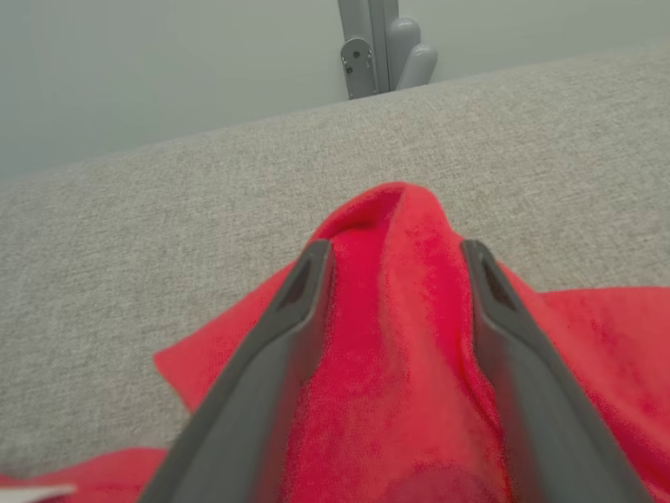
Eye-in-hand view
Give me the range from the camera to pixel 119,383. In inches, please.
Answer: That's 5.3 inches.
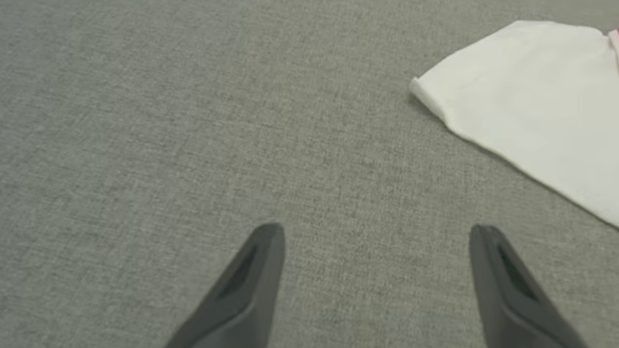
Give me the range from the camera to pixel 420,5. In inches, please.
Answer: That's 10.8 inches.
